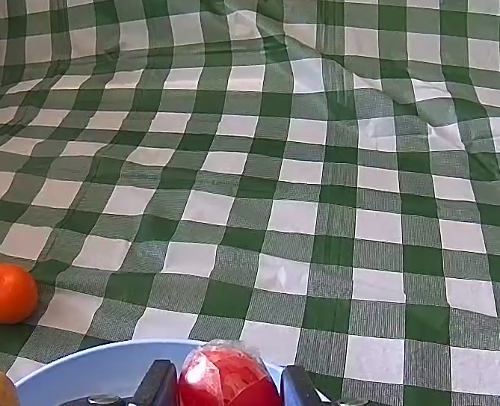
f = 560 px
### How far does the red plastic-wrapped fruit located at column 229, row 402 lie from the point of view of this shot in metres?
0.122

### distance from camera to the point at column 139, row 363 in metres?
0.269

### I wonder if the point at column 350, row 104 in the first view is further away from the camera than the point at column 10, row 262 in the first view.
Yes

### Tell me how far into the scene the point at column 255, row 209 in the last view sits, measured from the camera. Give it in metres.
0.401

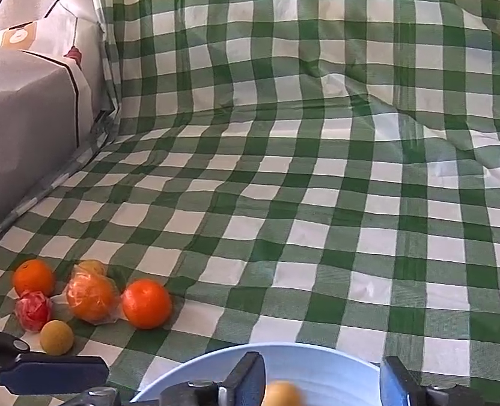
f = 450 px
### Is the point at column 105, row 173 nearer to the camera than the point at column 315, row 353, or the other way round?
point at column 315, row 353

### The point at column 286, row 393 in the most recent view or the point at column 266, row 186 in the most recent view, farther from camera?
point at column 266, row 186 in the most recent view

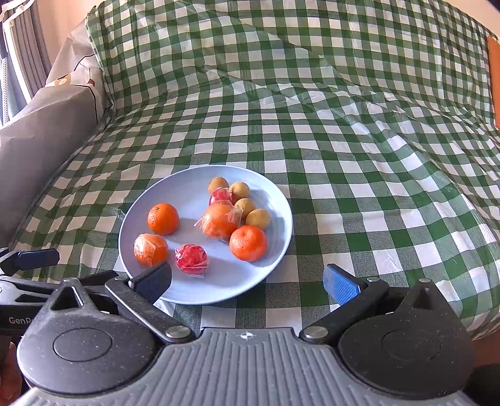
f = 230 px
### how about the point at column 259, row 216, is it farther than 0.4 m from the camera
No

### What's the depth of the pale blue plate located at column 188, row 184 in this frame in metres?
0.314

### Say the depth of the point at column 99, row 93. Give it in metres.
0.488

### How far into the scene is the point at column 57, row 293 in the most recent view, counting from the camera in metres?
0.065

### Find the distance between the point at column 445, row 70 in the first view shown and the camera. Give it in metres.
0.501

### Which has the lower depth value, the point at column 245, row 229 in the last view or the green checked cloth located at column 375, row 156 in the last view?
point at column 245, row 229 in the last view

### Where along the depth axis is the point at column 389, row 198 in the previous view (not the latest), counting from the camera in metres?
0.430

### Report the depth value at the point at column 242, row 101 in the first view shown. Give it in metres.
0.510

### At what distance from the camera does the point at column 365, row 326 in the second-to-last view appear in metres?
0.305

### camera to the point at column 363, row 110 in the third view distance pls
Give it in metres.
0.425

